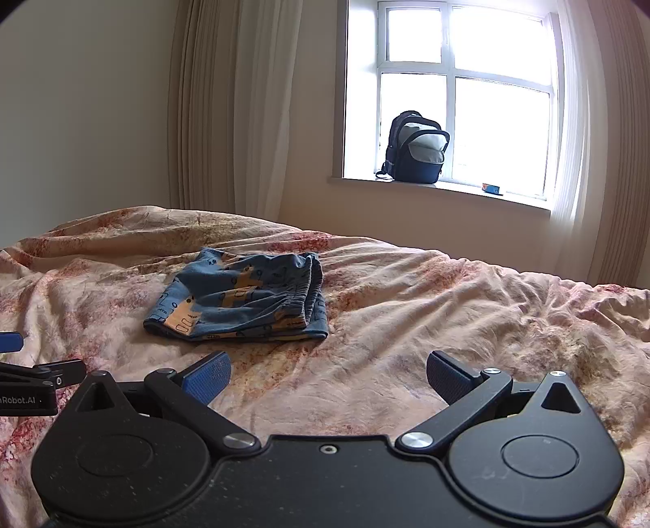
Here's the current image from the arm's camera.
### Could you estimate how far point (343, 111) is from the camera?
1.55 m

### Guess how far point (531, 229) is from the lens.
1.34 m

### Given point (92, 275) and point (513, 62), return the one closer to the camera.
point (92, 275)

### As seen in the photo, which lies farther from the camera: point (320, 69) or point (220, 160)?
point (220, 160)

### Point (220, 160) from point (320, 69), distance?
0.88 m

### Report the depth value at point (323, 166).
1.71 m

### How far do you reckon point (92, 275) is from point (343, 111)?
1.55 m

